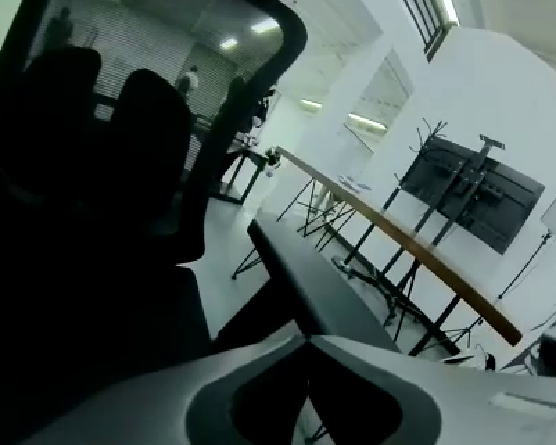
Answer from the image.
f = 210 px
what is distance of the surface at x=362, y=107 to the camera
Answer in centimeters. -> around 411.7 cm
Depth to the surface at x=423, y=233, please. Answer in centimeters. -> around 163.2 cm
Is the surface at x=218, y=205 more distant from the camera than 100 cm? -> yes
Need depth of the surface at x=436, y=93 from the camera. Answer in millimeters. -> around 1916 mm
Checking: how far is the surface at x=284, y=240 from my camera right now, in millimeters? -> around 242 mm
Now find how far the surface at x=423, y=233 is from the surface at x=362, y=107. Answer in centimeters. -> around 368.5 cm
